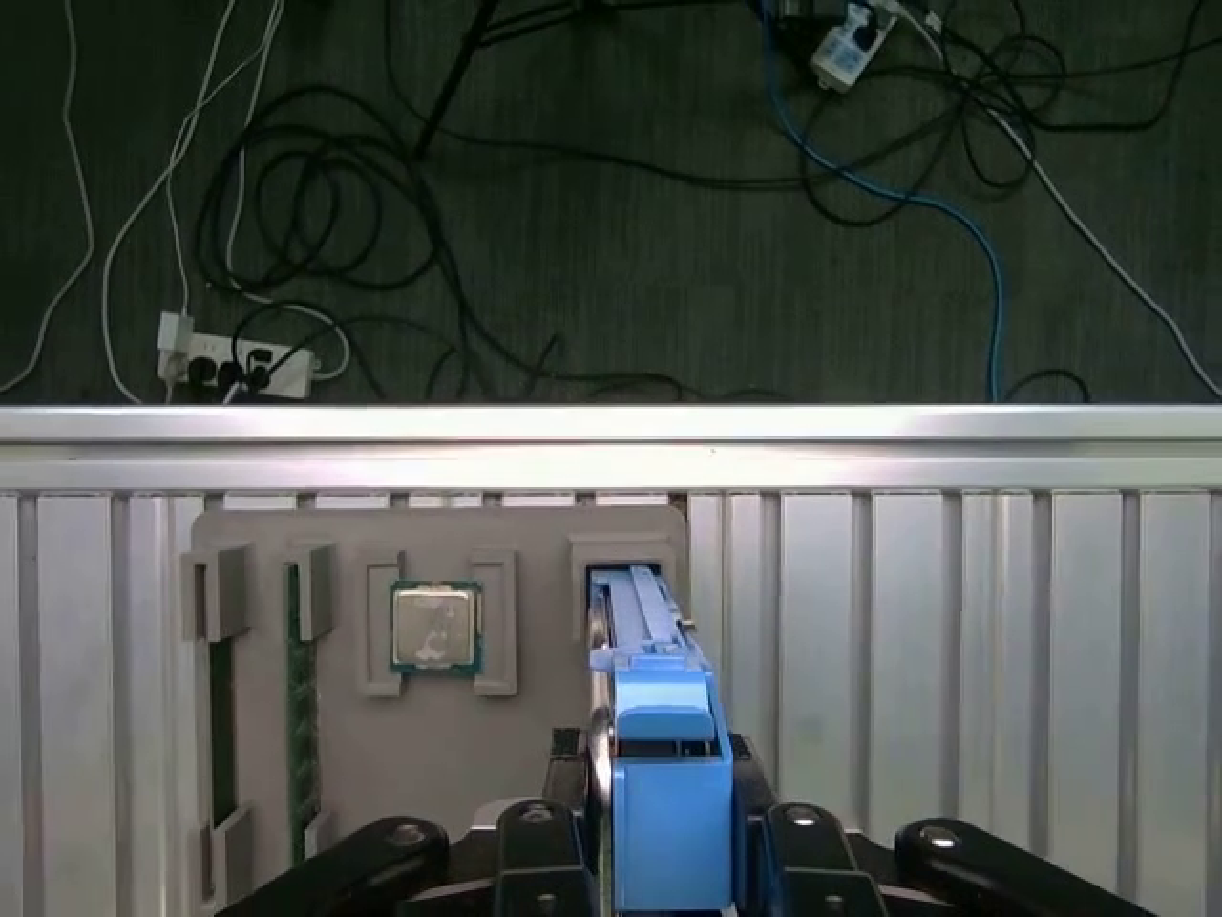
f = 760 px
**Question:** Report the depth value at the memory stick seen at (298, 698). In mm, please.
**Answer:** 298

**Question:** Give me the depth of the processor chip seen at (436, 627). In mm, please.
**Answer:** 305

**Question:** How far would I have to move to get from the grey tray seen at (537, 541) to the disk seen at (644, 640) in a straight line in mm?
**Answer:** 151

